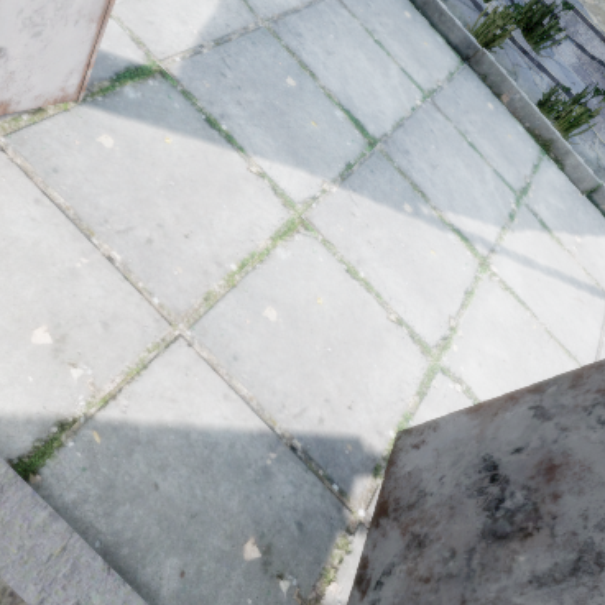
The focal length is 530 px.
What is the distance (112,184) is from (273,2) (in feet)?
6.82

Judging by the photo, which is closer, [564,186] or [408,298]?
[408,298]

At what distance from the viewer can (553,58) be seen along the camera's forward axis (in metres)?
6.33

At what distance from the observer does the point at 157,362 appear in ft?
5.97

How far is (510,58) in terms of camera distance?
5578mm

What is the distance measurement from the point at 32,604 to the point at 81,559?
0.51 ft

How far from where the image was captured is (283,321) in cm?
228

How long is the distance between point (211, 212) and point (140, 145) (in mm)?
419

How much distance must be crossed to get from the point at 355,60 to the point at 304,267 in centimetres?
194

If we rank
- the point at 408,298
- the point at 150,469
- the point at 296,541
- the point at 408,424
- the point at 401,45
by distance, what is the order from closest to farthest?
the point at 150,469 < the point at 296,541 < the point at 408,424 < the point at 408,298 < the point at 401,45

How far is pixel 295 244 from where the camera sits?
8.37ft

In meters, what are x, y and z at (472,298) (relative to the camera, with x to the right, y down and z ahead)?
(0.94, -0.01, 3.24)

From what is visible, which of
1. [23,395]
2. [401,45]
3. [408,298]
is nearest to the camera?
[23,395]

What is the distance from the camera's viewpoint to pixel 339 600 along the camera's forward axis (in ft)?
5.97

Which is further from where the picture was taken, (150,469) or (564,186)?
(564,186)

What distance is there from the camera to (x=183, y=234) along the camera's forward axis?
217 centimetres

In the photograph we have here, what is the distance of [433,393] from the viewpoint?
8.66ft

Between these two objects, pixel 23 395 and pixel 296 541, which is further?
pixel 296 541

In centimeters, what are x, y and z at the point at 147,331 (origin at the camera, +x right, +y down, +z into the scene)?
(-57, 11, 185)

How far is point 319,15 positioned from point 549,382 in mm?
3023

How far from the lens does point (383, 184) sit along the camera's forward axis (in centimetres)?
325

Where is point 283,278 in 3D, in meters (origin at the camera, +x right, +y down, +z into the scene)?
(-0.10, -0.10, 2.40)

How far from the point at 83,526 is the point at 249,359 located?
0.89 m
